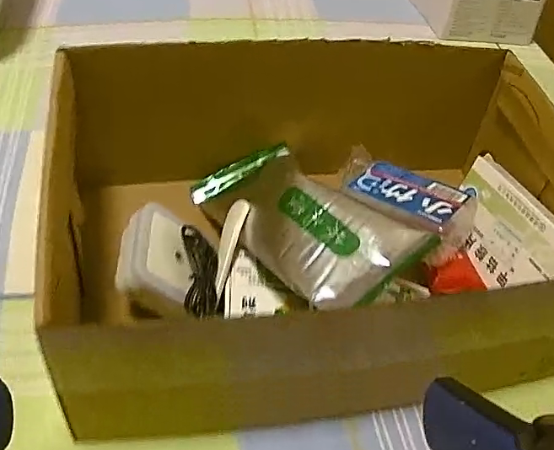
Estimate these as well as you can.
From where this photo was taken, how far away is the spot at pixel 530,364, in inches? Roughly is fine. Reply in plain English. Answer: Measured from the camera, the spot at pixel 530,364 is 14 in away.
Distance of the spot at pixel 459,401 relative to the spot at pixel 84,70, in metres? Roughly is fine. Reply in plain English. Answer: The real-world distance between the spot at pixel 84,70 and the spot at pixel 459,401 is approximately 0.33 m.
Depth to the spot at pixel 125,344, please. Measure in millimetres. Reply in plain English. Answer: Seen from the camera, the spot at pixel 125,344 lies at a depth of 256 mm.
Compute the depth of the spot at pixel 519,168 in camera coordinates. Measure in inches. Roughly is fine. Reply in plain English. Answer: The distance from the camera to the spot at pixel 519,168 is 18 in.
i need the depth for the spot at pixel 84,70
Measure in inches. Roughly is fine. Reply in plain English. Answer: The camera is separated from the spot at pixel 84,70 by 15 in.
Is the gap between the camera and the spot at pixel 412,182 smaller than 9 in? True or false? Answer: false
